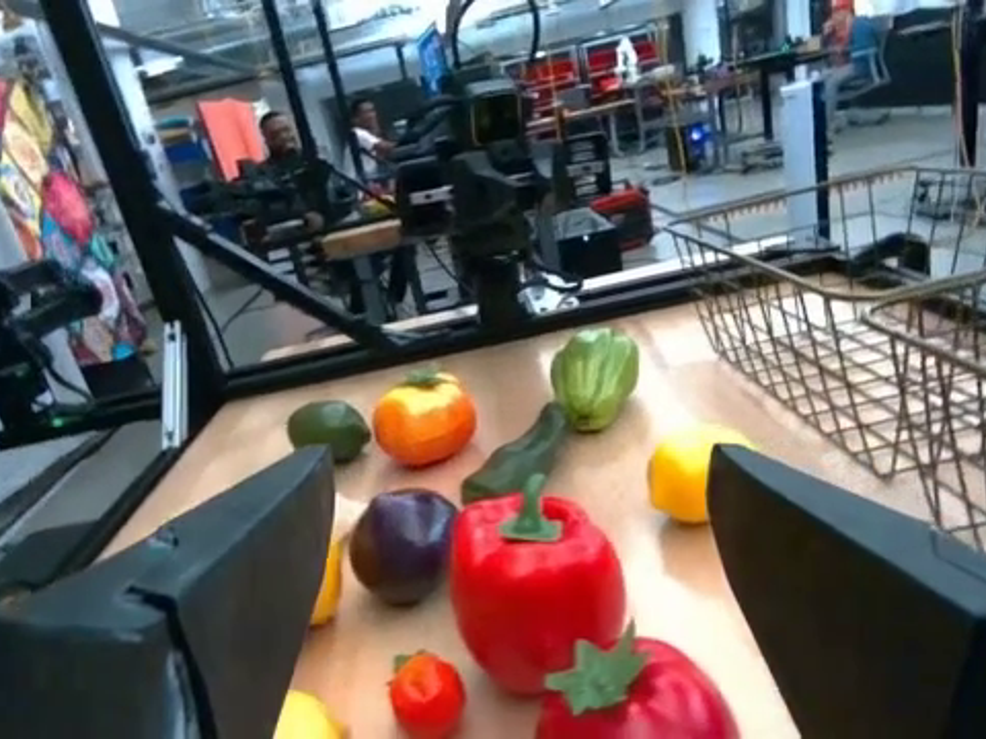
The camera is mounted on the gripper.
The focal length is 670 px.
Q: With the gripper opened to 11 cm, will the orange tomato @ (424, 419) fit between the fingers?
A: yes
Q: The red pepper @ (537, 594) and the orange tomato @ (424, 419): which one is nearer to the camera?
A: the red pepper
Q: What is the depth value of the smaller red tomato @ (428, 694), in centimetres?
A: 28.5 cm
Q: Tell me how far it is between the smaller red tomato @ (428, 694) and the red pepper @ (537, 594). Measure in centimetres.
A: 6.6 cm
